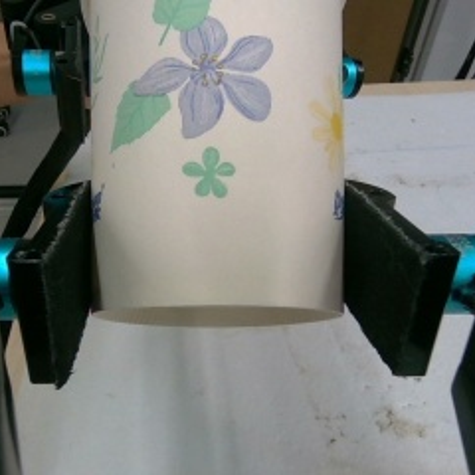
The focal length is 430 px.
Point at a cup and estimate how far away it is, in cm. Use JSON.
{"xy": [216, 99], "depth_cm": 7.3}
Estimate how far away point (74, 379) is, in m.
0.216
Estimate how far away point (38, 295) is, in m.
0.068
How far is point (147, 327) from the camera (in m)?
0.240
